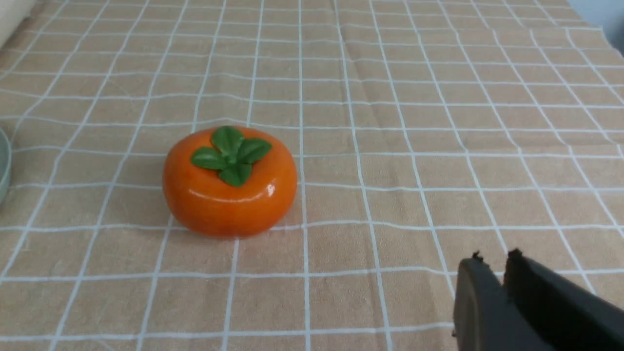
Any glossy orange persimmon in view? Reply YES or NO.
YES.
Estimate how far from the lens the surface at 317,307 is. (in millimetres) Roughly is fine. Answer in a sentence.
From the viewpoint of this photo, the surface at 317,307 is 276mm away.
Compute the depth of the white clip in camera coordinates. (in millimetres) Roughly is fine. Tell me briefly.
I can't see the white clip here.
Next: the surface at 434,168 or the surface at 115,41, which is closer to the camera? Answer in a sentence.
The surface at 434,168 and the surface at 115,41 differ in depth, and the closer of them is the surface at 434,168.
